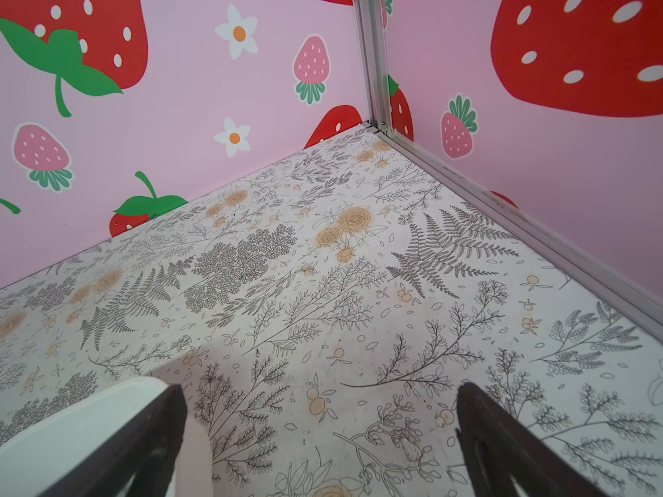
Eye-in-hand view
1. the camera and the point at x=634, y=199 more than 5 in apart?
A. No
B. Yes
B. Yes
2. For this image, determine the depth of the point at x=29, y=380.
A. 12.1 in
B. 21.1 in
A. 12.1 in
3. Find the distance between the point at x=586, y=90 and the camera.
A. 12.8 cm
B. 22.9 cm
B. 22.9 cm
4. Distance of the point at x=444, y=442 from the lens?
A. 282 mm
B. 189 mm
B. 189 mm
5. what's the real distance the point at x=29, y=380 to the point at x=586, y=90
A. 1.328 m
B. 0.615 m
B. 0.615 m
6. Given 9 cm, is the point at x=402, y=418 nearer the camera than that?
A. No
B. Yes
A. No
